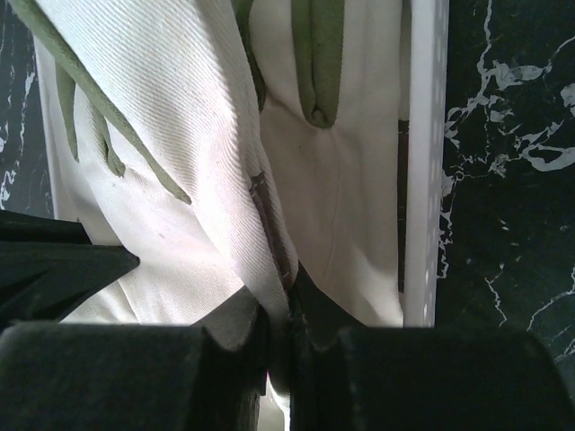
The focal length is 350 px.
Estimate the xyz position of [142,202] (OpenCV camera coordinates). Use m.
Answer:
(-0.066, -0.008, 0.159)

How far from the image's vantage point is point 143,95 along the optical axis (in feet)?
0.32

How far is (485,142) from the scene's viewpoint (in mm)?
158

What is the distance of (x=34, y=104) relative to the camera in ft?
1.22

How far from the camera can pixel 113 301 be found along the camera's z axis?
19.5 cm

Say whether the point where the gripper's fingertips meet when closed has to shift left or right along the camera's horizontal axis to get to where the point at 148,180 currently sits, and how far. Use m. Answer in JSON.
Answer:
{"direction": "left", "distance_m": 0.057}

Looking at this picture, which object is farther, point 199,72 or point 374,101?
point 374,101

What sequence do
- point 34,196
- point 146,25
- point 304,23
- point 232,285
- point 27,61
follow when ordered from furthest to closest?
point 34,196 → point 27,61 → point 232,285 → point 304,23 → point 146,25

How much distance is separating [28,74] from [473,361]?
18.74 inches

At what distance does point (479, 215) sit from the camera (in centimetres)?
16.4

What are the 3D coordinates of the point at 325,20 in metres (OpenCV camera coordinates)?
(0.015, -0.078, 0.136)

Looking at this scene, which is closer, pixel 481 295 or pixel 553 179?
pixel 553 179

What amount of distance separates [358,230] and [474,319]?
73 mm

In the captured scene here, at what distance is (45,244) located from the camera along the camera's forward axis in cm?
15.3

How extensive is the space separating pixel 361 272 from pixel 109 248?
0.404 feet

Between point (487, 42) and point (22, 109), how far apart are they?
0.45 meters

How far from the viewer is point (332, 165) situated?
0.17 meters

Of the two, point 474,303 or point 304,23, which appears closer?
point 304,23

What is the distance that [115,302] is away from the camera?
0.640 feet

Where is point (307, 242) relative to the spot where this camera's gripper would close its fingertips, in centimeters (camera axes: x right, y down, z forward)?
(1.2, -0.8, 2.2)

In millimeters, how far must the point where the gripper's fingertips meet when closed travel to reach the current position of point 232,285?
32

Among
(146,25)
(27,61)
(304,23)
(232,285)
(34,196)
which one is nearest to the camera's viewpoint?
(146,25)

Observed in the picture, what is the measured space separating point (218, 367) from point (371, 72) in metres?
0.14

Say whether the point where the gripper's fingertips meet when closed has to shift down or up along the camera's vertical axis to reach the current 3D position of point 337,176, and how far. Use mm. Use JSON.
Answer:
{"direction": "up", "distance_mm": 40}

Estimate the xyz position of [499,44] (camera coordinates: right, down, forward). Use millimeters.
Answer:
(91, -76, 150)

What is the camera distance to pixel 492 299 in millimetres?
166

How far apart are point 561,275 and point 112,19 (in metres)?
0.19
